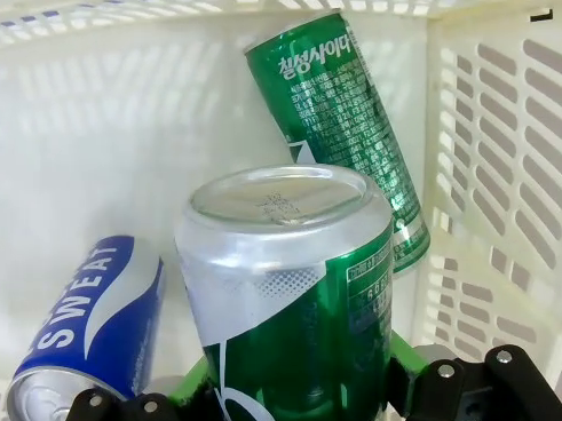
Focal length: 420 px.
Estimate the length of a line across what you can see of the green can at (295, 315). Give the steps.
Physical size ≈ 5.2 cm
Edges: (194, 318), (391, 314)
Apparent size = √((391 - 194)² + (318 - 314)²) = 197 px
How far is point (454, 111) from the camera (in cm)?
20.1
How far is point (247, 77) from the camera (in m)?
0.217
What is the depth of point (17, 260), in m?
0.236
